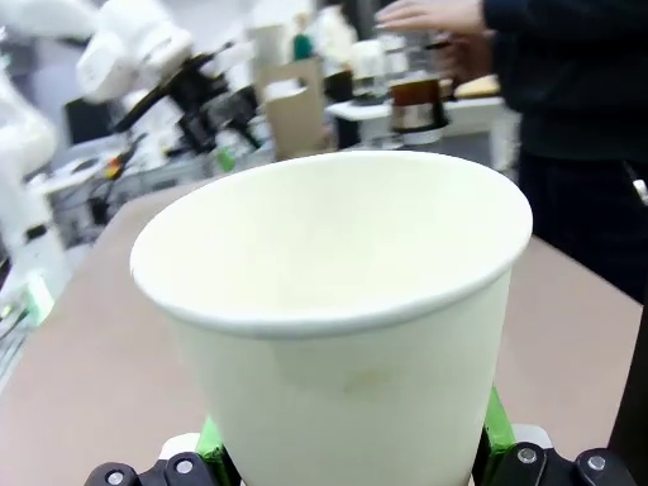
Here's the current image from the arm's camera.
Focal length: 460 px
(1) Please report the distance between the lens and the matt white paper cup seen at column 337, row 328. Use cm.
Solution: 6 centimetres.
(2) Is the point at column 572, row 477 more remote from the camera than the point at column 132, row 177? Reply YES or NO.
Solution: NO.
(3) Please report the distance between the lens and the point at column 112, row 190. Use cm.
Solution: 217 centimetres.
